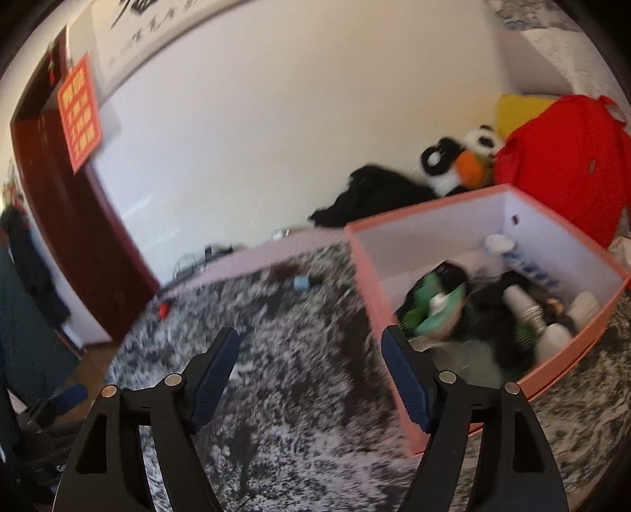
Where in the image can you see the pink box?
[371, 284]

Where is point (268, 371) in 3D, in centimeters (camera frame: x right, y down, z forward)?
(-6.4, 16.4, 35.5)

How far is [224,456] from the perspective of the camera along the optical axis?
24.3 cm

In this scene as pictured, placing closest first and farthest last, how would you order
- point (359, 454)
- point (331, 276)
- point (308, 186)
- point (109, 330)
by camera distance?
point (359, 454)
point (331, 276)
point (308, 186)
point (109, 330)

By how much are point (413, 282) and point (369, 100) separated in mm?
563

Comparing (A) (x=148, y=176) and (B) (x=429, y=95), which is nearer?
(B) (x=429, y=95)

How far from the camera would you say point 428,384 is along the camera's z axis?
0.070m

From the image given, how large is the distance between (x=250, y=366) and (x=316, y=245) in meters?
0.367

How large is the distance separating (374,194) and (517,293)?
0.520m

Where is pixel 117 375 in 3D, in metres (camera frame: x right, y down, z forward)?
(-0.505, 0.283, 0.443)

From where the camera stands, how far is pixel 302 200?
2.556 ft

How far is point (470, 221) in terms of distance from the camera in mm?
380

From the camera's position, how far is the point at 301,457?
0.738 feet

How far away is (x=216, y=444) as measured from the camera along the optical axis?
261 millimetres

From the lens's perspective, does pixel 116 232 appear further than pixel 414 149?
Yes

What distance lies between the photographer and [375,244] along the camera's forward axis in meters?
0.395

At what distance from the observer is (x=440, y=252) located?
41.5 centimetres

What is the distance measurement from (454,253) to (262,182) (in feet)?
1.985
